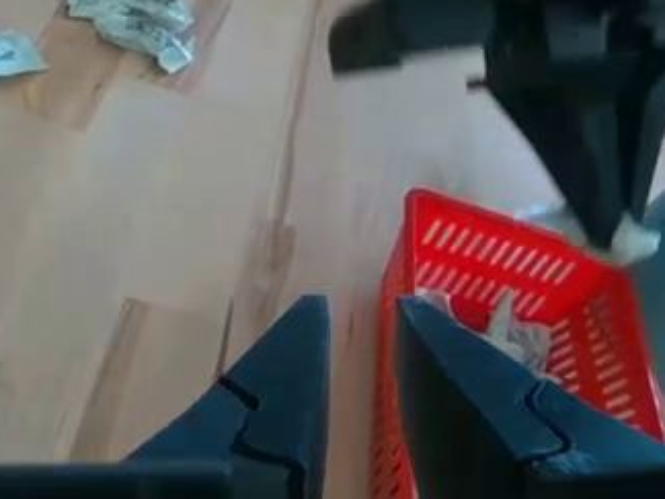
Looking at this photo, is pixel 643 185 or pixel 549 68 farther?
pixel 643 185

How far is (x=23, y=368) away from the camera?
0.246 m

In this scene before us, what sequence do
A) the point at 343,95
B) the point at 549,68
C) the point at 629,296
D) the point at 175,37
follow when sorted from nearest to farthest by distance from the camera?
1. the point at 549,68
2. the point at 629,296
3. the point at 175,37
4. the point at 343,95

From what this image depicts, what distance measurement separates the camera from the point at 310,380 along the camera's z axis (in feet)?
0.252

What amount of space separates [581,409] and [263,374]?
35 mm

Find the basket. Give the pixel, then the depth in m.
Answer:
(481,294), 0.331 m

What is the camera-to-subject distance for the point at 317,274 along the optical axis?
318mm

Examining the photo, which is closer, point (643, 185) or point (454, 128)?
point (643, 185)

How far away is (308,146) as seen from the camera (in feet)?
1.193

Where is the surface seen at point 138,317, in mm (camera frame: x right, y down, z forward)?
(-80, 28, 273)

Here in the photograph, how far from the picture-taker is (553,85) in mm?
217

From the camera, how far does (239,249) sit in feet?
1.019

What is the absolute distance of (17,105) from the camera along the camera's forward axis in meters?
0.309

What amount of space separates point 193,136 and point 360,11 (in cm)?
16.8

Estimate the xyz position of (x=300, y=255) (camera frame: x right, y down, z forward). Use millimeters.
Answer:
(-15, 3, 321)

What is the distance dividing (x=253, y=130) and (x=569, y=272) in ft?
0.574

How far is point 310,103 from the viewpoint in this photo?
385mm

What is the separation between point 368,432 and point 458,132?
0.698 feet
